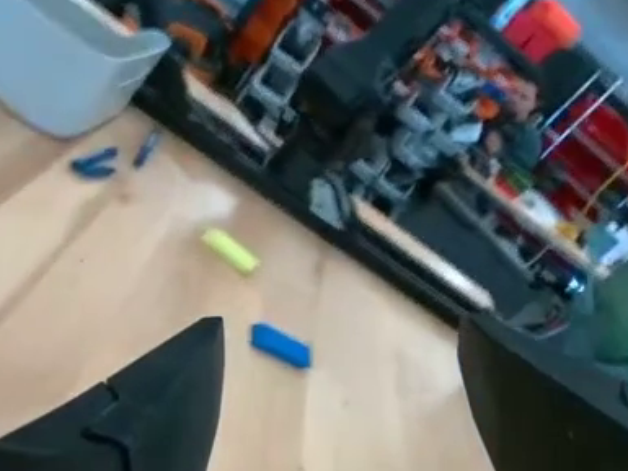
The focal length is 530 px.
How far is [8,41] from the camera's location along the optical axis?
0.36 meters

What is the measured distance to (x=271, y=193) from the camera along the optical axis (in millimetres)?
559

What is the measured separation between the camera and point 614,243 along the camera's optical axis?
2.83 m

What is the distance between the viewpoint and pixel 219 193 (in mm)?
502

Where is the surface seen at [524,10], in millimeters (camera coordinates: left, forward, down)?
(-783, 2007, -839)

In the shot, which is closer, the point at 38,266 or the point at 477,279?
the point at 38,266

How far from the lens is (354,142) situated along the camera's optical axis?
1.789 feet

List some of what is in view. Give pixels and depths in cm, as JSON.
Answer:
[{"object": "loose blue eraser", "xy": [283, 346], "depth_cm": 38.1}]

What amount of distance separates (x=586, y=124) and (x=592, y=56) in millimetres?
595

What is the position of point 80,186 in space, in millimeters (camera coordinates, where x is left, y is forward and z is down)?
(170, 375, -36)

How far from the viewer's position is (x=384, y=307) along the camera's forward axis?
55.5 cm

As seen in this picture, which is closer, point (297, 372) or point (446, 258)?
point (297, 372)

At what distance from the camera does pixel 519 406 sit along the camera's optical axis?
8.3 centimetres

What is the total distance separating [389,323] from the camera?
20.94 inches

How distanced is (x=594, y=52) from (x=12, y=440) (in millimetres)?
4871

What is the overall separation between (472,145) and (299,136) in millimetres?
1901

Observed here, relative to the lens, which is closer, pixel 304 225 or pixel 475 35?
pixel 304 225

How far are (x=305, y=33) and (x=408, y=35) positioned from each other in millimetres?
1547
